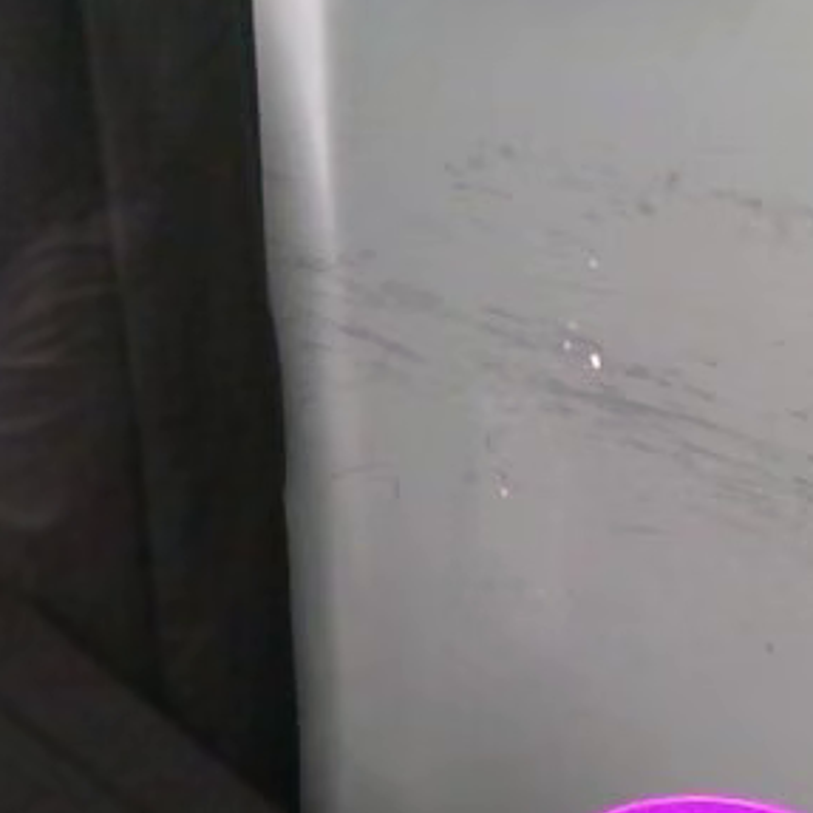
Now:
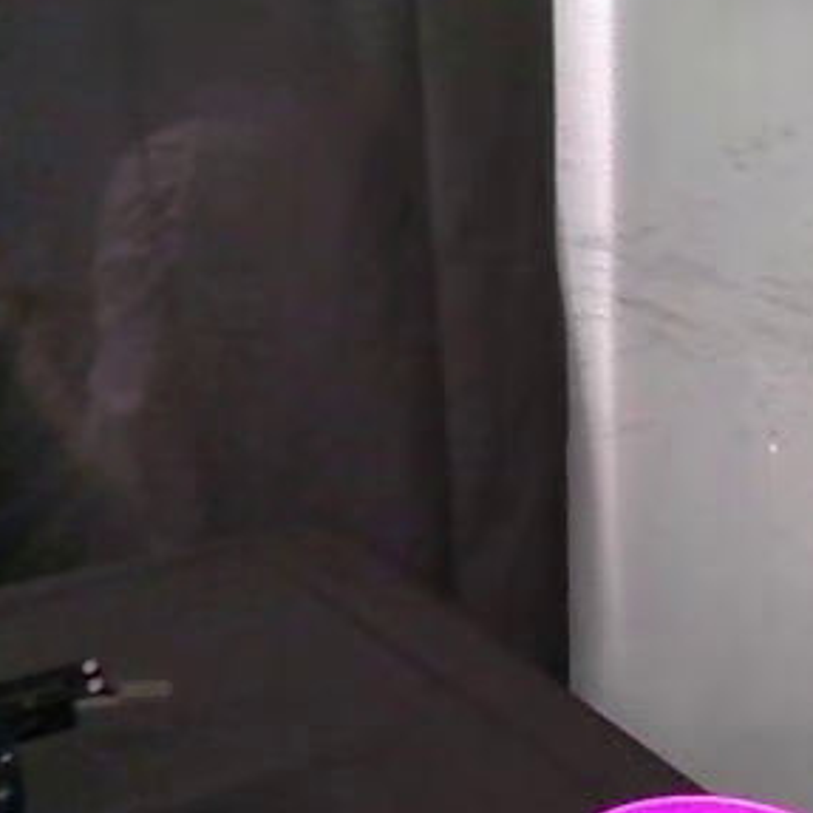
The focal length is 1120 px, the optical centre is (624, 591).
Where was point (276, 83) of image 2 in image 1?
out of view
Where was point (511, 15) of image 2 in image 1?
[198, 6]
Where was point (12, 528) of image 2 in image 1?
out of view
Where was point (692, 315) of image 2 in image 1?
[417, 348]
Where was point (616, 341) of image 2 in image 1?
[340, 374]
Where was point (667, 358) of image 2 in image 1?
[393, 394]
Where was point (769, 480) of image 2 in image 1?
[501, 528]
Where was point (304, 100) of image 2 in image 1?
out of view
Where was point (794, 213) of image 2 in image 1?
[517, 240]
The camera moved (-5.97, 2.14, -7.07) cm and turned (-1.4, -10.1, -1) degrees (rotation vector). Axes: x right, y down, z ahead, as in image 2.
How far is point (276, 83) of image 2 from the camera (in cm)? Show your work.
In image 1: out of view, so can't triangulate
Estimated depth: about 76.5 cm
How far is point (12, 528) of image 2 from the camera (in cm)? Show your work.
In image 1: out of view, so can't triangulate
Estimated depth: about 79.1 cm
